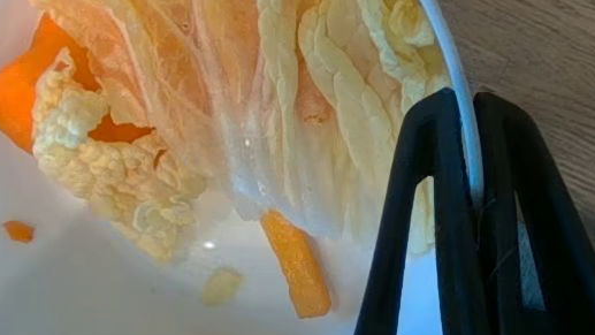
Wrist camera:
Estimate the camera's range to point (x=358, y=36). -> around 13.4 cm
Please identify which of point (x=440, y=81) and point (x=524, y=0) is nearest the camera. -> point (x=440, y=81)
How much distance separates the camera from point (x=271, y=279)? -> around 16.7 cm
